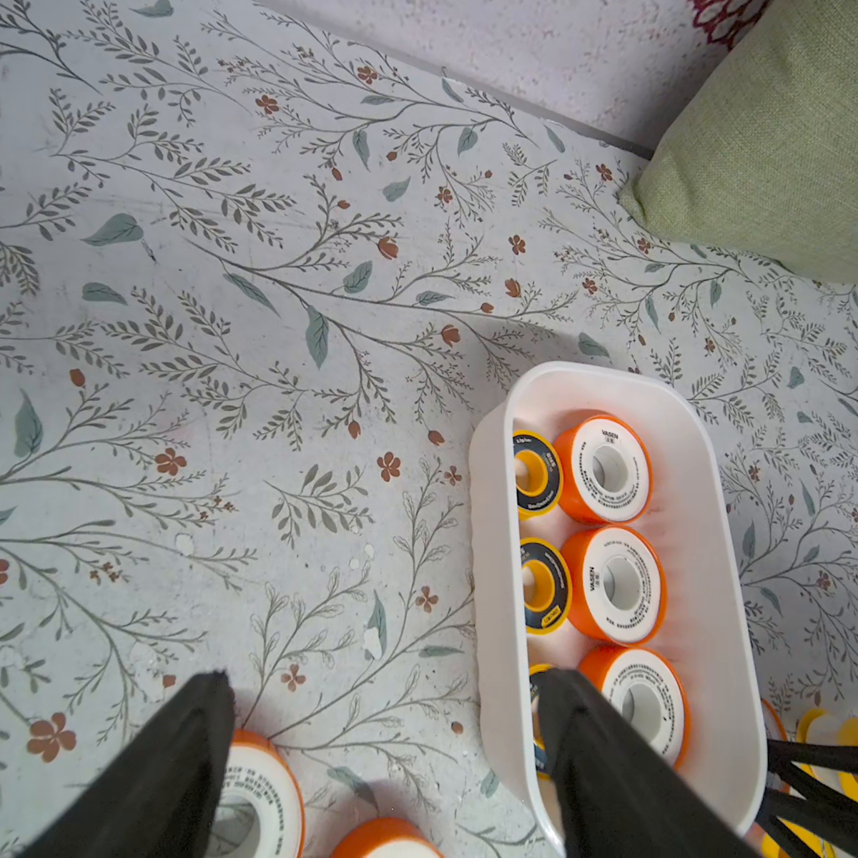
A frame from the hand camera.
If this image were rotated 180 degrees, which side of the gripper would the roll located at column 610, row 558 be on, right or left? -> left
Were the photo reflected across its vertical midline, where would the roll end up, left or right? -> left
